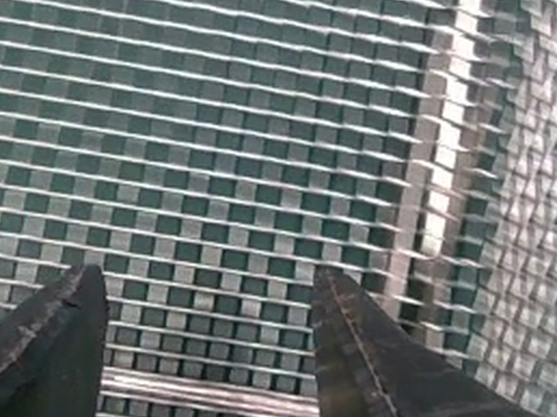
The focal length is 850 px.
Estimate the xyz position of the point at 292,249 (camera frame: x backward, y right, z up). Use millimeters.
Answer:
(-188, 3, -9)

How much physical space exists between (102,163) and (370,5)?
6.9cm

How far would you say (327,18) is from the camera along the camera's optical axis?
0.189 meters

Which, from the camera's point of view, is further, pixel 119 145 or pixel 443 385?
pixel 119 145

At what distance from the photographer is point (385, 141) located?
190 mm

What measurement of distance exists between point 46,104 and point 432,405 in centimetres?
12.3

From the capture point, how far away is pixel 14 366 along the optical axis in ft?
0.323

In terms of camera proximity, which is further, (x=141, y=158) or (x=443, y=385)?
(x=141, y=158)

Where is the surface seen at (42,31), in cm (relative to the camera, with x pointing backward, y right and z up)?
(-18.2, -5.2, 3.9)

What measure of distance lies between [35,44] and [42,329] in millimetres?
90

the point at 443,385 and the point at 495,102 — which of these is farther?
the point at 495,102

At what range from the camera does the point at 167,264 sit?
18.5 centimetres

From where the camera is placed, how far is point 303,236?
0.617ft

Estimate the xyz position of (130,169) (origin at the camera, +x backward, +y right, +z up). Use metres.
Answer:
(-0.184, -0.032, 0.008)

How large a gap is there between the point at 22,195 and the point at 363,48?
0.082 metres

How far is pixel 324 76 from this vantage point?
0.189 m

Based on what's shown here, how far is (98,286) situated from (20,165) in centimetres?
4.0

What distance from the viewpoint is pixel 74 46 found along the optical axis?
0.599 ft

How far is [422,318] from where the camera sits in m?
0.190

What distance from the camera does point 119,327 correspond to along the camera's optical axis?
0.602 ft

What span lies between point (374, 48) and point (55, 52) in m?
0.070
